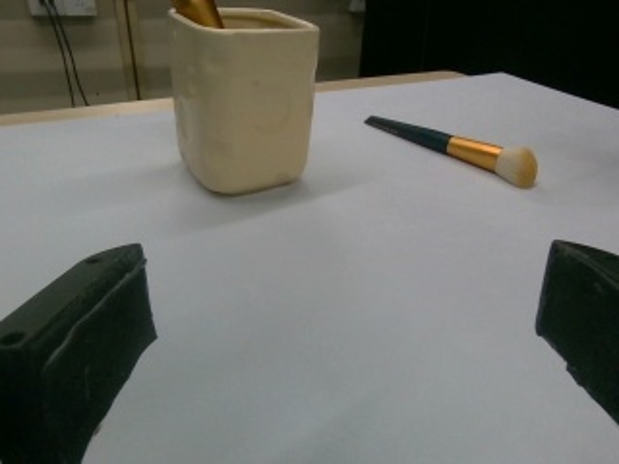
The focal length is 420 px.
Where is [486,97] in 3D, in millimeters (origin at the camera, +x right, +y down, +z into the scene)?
(236, -179, 561)

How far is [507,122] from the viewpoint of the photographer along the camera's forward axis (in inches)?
19.08

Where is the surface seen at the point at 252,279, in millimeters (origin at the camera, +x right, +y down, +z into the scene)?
(-31, 26, 228)

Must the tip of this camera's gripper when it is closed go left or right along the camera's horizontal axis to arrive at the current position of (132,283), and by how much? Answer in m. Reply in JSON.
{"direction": "left", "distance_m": 0.043}

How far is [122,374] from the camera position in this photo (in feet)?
0.259

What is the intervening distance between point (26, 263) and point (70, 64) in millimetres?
1285

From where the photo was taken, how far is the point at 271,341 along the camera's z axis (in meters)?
0.194

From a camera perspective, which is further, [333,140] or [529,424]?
[333,140]

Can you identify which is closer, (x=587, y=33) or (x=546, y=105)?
(x=546, y=105)

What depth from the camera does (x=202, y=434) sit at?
0.510 feet

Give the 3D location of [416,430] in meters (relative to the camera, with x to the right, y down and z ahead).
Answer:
(0.042, 0.078, 0.165)

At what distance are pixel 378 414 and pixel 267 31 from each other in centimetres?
20.8

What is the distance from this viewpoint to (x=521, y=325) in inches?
8.57

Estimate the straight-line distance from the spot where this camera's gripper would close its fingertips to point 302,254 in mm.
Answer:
138

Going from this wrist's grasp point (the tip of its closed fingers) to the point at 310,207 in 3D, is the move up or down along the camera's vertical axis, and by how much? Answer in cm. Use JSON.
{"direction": "up", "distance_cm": 2.4}

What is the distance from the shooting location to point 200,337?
19.2cm

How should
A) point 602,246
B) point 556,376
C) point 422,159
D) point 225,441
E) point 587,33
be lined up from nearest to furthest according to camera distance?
point 225,441, point 556,376, point 602,246, point 422,159, point 587,33

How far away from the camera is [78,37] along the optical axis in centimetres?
122.8

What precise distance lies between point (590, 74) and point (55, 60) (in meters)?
1.450

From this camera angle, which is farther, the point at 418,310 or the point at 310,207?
the point at 310,207

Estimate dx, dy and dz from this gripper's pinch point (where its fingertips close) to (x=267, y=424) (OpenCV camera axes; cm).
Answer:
(-2.4, 6.7, 4.7)

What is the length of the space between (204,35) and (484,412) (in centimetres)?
23.2

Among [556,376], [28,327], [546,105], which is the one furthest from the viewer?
[546,105]

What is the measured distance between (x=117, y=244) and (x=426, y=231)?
0.640 ft

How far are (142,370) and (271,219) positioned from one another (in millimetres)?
131

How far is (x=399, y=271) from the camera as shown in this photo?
0.246m

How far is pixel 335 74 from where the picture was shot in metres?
1.904
